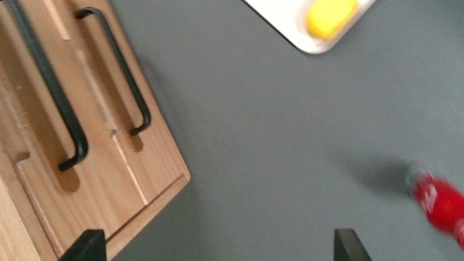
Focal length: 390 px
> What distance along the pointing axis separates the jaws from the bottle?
About 26.6 cm along the axis.
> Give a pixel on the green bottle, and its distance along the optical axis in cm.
I can't find the green bottle in this picture.
